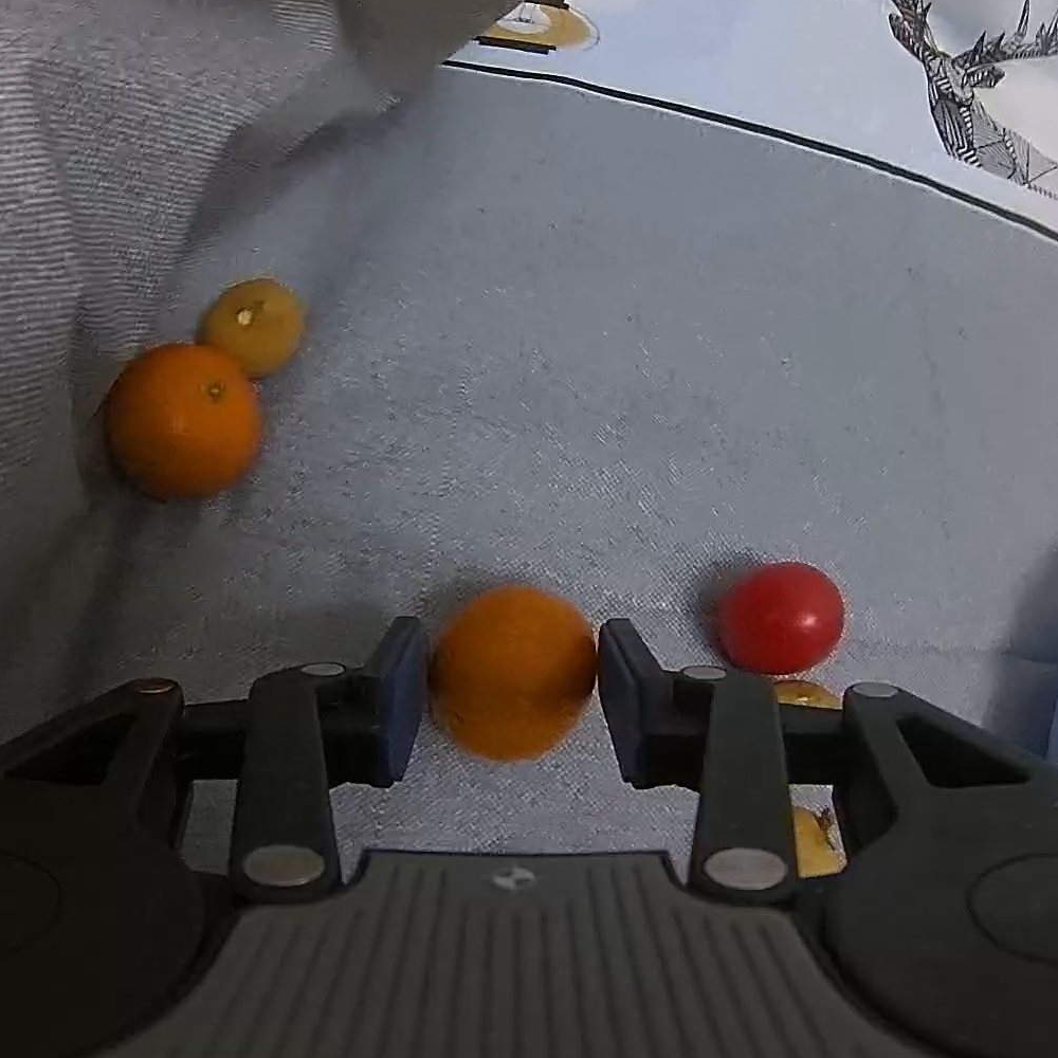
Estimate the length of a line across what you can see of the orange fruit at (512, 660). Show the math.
Actual size: about 3.5 cm
Opposite edges: (502, 762), (521, 585)
Size in the image = sqrt((521 - 502)^2 + (762 - 585)^2) = 178 px
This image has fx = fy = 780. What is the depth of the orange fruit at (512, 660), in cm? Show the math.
Distance from the camera = focal length * actual size / size in the image = 780 * 3.5 / 178 = 15.3 cm
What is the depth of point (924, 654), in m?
0.201
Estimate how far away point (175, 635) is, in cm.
17.2
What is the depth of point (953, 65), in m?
0.360
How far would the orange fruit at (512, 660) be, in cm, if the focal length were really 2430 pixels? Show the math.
Distance from the camera = focal length * actual size / size in the image = 2430 * 3.5 / 178 = 47.8 cm
